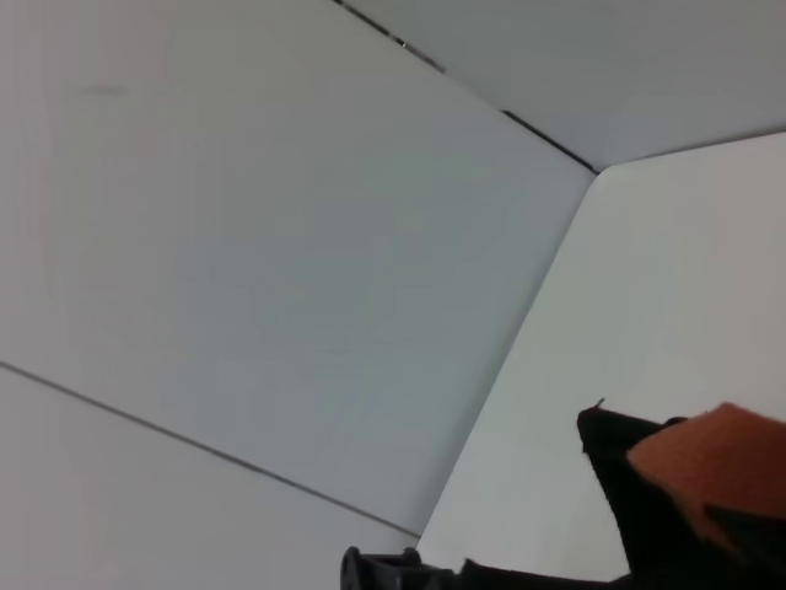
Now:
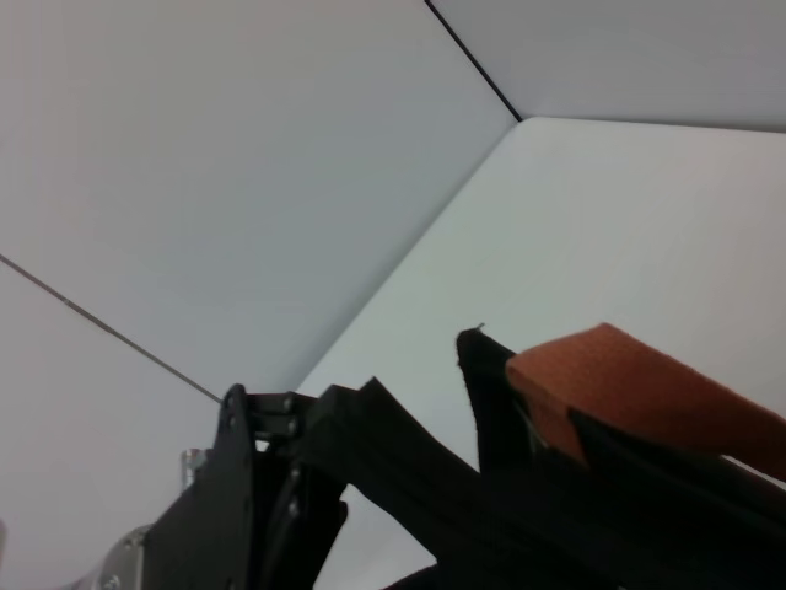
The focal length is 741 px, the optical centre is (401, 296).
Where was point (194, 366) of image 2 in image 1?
[339, 487]
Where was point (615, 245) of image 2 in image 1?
[720, 274]
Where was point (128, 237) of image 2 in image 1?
[254, 379]
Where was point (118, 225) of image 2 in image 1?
[243, 370]
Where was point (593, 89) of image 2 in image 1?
[658, 125]
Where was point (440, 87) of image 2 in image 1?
[509, 165]
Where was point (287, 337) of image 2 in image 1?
[421, 439]
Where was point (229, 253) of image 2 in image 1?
[347, 372]
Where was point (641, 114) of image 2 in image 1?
[714, 137]
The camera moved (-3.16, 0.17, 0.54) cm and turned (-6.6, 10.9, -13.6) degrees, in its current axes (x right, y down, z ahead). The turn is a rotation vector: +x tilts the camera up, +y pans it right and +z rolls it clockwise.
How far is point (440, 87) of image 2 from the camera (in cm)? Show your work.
Match in image 1: (509, 165)
Lens distortion: small
Corrected for the turn = (509, 165) rotated by (6.6, -10.9, 13.6) degrees = (408, 91)
Parallax in x = 408 − 440 = -32 px
Pixels from centre = 408 − 401 = 7 px
Depth = (focal length × move right − pixels from centre × move ahead) / parallax = (741 × (-3.16) − 7 × 0.54) / (-32) = (-2341.56 − 3.78) / (-32) = -2345.34 / (-32) = 73.3 cm
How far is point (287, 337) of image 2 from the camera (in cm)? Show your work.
Match in image 1: (421, 439)
Lens distortion: small
Corrected for the turn = (421, 439) rotated by (6.6, -10.9, 13.6) degrees = (256, 338)
Parallax in x = 256 − 287 = -31 px
Pixels from centre = 256 − 401 = -145 px
Depth = (focal length × move right − pixels from centre × move ahead) / parallax = (741 × (-3.16) − (-145) × 0.54) / (-31) = (-2341.56 − (-78.3)) / (-31) = -2263.26 / (-31) = 73.0 cm
